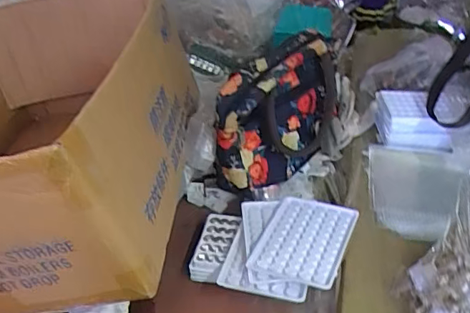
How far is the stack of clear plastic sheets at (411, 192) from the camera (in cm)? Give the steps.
Edges: (367, 171), (466, 171)
True size: about 12.6 cm
Size in pixels = 466 - 367 = 99 px
Focal length: about 500 px
Depth = focal length * true size / size in pixels = 500 * 12.6 / 99 = 63.6 cm
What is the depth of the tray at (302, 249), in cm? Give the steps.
Edges: (314, 200), (284, 280)
True size: about 9.7 cm
Size in pixels = sqrt((314 - 284)^2 + (280 - 200)^2) = 85 px
Depth = focal length * true size / size in pixels = 500 * 9.7 / 85 = 57.1 cm
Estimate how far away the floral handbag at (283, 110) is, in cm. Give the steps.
Edges: (286, 39), (285, 181)
True size: about 18.6 cm
Size in pixels = sqrt((286 - 285)^2 + (181 - 39)^2) = 142 px
Depth = focal length * true size / size in pixels = 500 * 18.6 / 142 = 65.5 cm
